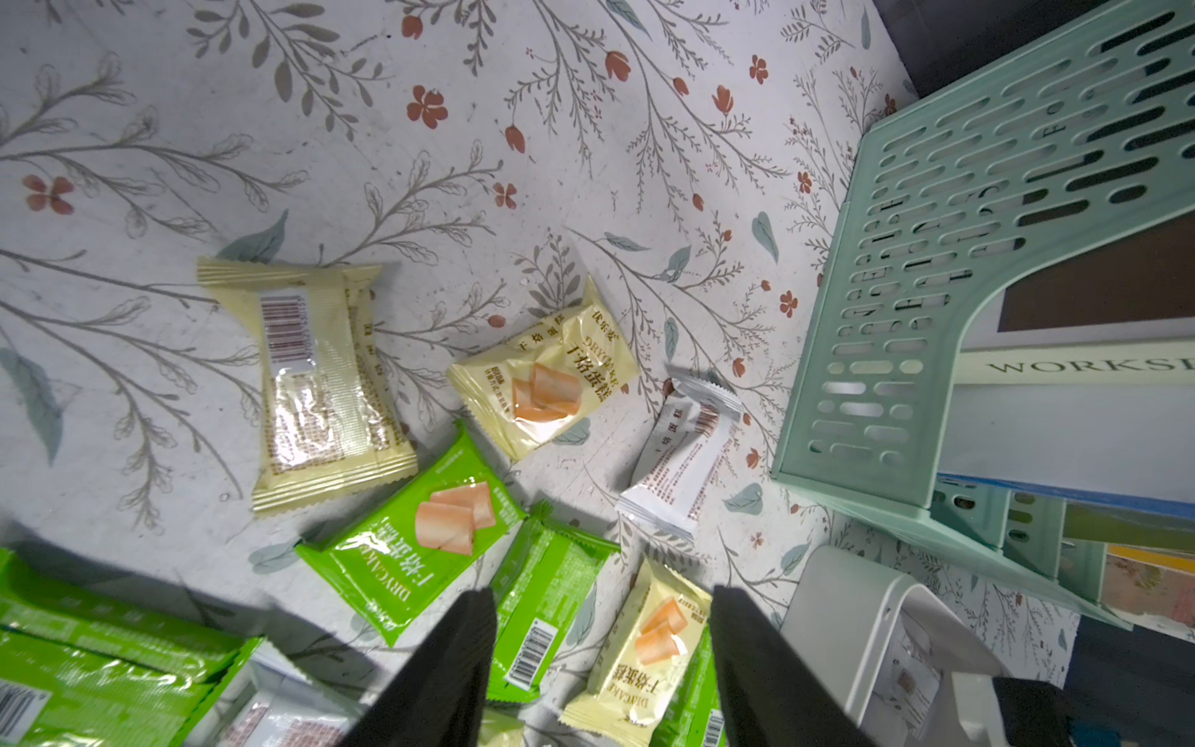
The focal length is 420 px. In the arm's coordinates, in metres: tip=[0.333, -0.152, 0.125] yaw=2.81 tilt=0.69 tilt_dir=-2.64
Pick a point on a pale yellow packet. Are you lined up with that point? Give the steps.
Pale yellow packet: at (637, 675)
Where the gripper would land if lowered straight down: (487, 503)
Gap right in the image ≈ 0.074 m
Gap up in the image ≈ -0.089 m
Image right, in the arm's axes = (cos(yaw), sin(yaw)) = (cos(2.81), sin(2.81)) = (-0.946, 0.326)
Image up, in the arm's axes = (-sin(yaw), cos(yaw)) = (-0.326, -0.946)
Move = gap right · image right + gap up · image up = 0.074 · (-0.946, 0.326) + (-0.089) · (-0.326, -0.946) = (-0.041, 0.108) m
New position = tip + move = (0.333, -0.152) + (-0.041, 0.108) = (0.292, -0.044) m
Distance to move = √((-0.041)² + 0.108²) = 0.116 m
Lined up (within 0.02 m)? 0.116 ≥ 0.02, so no
